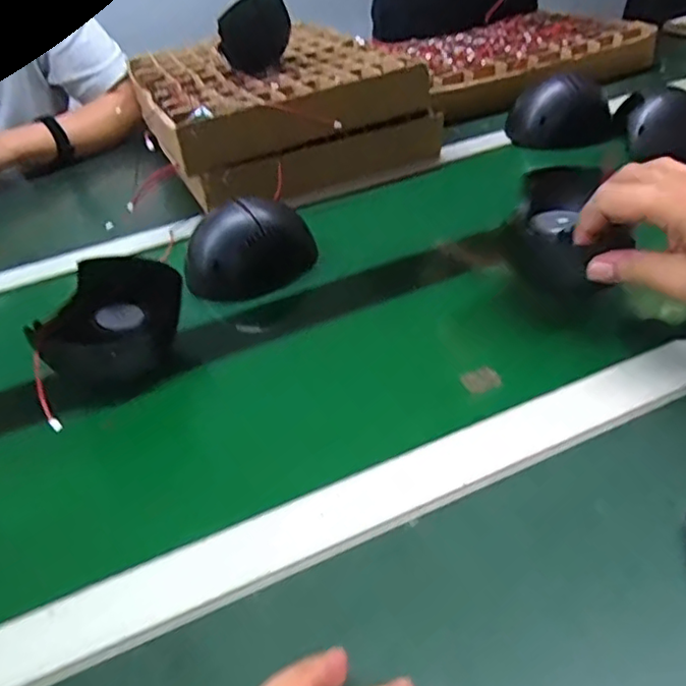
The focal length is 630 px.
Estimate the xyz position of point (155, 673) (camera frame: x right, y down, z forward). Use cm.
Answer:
(-9.1, 16.0, 30.4)

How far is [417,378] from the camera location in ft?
1.907

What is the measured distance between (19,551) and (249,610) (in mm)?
228

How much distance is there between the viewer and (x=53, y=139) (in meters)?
0.888

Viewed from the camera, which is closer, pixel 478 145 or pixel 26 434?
pixel 26 434

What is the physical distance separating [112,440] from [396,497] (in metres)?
0.273

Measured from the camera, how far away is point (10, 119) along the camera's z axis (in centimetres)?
97.1

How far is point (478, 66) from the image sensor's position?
2.990ft

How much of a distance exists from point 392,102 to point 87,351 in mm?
473

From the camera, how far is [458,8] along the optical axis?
1.080 metres

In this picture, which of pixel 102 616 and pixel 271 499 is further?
pixel 271 499

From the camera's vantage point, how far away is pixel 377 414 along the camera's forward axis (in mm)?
584

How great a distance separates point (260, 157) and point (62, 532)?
425 mm

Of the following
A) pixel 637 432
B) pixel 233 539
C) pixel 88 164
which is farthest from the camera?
pixel 88 164

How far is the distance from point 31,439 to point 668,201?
1.564 feet

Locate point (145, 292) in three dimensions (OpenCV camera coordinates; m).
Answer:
(-0.160, -0.041, 0.507)

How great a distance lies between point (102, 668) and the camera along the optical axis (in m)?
0.301

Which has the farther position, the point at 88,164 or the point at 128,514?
the point at 88,164

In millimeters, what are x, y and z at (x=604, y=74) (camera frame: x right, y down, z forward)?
(410, -421, 984)

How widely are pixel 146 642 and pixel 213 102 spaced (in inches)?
23.07

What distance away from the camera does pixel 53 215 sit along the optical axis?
35.49 inches

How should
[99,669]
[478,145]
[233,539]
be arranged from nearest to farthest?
[99,669]
[233,539]
[478,145]

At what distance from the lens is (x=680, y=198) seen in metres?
0.364
